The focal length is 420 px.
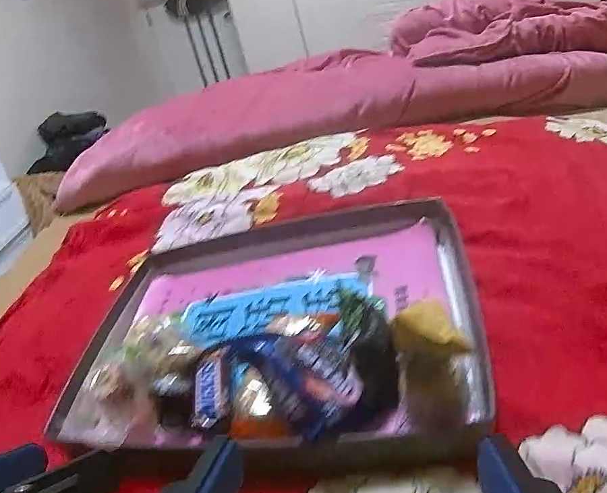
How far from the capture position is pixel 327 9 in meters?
2.328

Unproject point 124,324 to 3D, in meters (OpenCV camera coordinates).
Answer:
(-0.172, 0.066, 0.364)

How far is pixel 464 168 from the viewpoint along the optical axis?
1.350ft

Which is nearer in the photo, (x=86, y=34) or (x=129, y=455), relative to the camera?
(x=129, y=455)

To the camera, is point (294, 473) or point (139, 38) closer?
point (294, 473)

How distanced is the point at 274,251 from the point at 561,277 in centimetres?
25.3

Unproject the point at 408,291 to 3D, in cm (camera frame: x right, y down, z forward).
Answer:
(7.7, 3.2, 29.6)

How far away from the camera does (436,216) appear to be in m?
0.347

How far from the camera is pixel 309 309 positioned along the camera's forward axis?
0.313 meters

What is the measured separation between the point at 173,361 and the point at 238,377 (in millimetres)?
46

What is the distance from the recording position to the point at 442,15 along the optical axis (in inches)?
34.36

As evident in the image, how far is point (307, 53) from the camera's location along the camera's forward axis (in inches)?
98.38

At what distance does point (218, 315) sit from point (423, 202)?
7.91 inches

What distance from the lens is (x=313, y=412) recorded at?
0.179m

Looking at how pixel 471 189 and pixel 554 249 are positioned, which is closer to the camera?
pixel 554 249

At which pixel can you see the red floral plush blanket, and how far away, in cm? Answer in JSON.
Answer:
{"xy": [603, 293], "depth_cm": 23.1}

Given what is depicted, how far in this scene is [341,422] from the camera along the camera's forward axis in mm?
183

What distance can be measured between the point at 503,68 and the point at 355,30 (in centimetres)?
203.9
